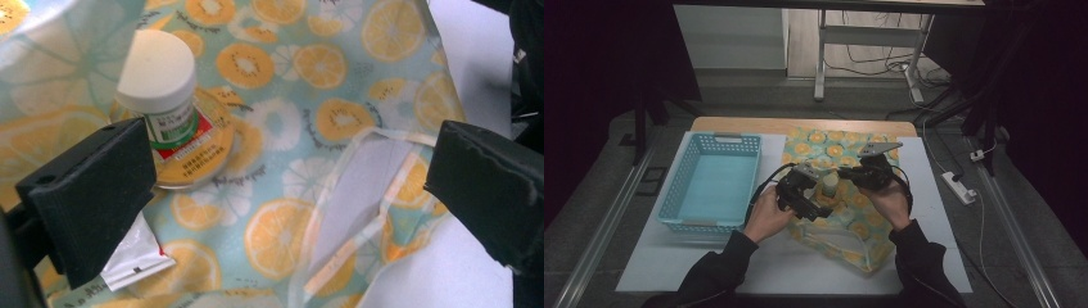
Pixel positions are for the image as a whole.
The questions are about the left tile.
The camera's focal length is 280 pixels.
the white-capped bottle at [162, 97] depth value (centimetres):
12.6
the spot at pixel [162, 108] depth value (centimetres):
13.0
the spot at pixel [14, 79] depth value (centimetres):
8.3
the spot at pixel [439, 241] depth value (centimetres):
20.3
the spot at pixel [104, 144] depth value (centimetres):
6.8
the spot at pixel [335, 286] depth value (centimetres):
17.5
